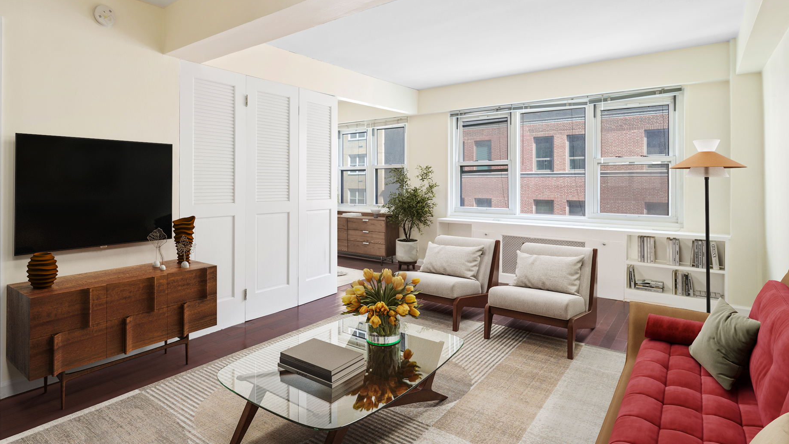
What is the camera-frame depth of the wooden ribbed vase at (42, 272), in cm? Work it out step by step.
Edges: (41, 252), (41, 288)
True size across the view ≈ 21.0 cm
Size in the image = 288 - 252 = 36 px
Focal length ≈ 450 px
Distance from the camera = focal length * true size / size in the image = 450 * 21.0 / 36 = 262.5 cm
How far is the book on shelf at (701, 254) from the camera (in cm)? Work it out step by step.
Edges: (703, 239), (703, 268)
True size across the view ≈ 28.2 cm
Size in the image = 268 - 239 = 29 px
Distance from the camera = focal length * true size / size in the image = 450 * 28.2 / 29 = 437.6 cm
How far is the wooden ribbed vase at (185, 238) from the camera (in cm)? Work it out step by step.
Edges: (183, 217), (183, 266)
True size across the view ≈ 37.5 cm
Size in the image = 266 - 217 = 49 px
Distance from the camera = focal length * true size / size in the image = 450 * 37.5 / 49 = 344.4 cm
